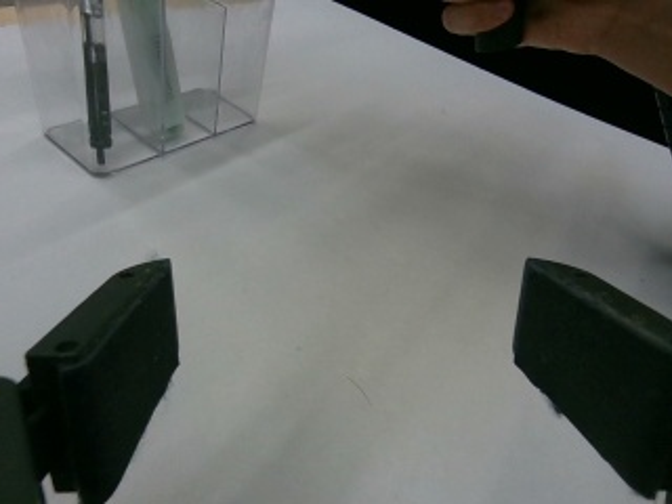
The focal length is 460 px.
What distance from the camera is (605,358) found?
0.255ft

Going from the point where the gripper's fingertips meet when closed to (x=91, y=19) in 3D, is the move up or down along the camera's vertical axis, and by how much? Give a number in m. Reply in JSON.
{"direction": "up", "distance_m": 0.107}

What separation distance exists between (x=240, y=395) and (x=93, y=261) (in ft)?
0.303

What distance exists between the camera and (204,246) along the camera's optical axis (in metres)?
0.221

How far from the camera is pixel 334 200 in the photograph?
10.90 inches

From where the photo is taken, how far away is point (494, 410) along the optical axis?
194mm

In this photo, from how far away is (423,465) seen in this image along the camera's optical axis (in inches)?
6.61

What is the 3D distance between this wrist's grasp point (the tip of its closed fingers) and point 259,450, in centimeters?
8.0

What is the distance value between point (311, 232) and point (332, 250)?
0.017 metres

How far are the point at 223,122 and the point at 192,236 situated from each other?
0.344 feet

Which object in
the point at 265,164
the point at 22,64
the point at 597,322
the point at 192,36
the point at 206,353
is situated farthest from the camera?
the point at 22,64

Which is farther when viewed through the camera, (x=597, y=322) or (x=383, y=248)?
(x=383, y=248)

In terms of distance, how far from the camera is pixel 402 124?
0.379 m

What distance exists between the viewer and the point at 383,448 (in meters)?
0.169

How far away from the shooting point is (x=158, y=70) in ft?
0.753

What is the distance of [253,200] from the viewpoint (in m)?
0.257

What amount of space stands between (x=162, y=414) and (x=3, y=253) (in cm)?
10.5

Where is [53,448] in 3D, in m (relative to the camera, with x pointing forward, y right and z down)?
(0.061, -0.039, 0.027)

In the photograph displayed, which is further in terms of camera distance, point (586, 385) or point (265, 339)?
point (265, 339)

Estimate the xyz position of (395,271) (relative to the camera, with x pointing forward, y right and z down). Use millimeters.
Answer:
(242, 31, 11)

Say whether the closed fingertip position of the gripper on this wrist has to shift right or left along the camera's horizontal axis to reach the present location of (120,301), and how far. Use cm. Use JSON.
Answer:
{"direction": "left", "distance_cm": 3.9}

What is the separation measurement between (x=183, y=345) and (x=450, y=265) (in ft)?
0.492

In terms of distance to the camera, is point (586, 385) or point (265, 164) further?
point (265, 164)

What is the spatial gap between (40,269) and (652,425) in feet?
0.688

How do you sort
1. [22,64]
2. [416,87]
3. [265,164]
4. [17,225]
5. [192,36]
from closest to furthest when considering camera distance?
1. [17,225]
2. [192,36]
3. [265,164]
4. [22,64]
5. [416,87]

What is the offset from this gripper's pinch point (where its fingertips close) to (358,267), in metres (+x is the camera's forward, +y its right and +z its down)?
(0.124, 0.008, 0.001)

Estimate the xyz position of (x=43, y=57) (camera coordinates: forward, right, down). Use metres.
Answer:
(0.216, -0.145, -0.096)
